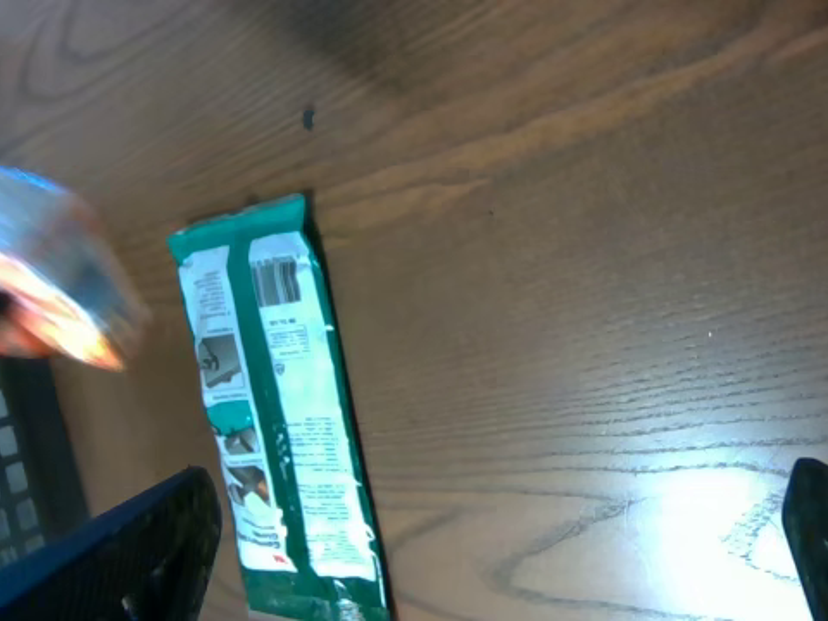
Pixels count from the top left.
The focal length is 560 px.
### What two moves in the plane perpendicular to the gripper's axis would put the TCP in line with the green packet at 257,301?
16.0 cm left and 8.1 cm down

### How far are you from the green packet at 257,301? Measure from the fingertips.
32.7 cm

